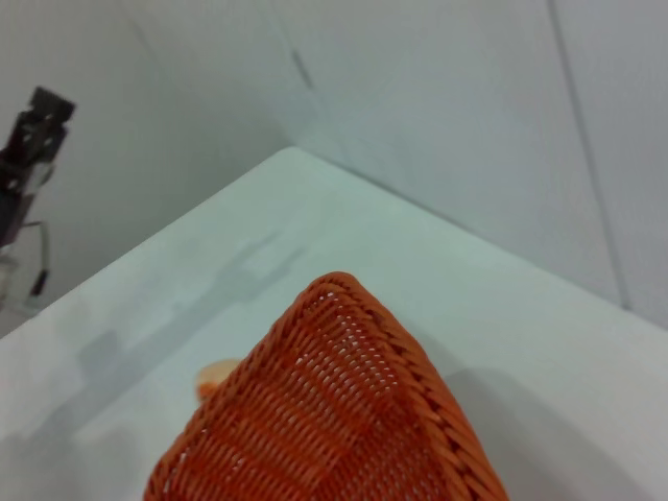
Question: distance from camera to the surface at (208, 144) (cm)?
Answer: It's 126.3 cm away.

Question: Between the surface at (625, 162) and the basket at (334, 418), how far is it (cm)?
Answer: That's roughly 24.8 cm.

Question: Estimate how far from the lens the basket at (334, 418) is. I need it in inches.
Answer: Its depth is about 17.4 in.

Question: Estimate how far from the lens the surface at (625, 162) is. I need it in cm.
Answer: Roughly 36.5 cm from the viewpoint.

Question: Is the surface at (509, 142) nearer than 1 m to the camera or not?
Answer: Yes

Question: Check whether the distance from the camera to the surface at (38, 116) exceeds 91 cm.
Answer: No

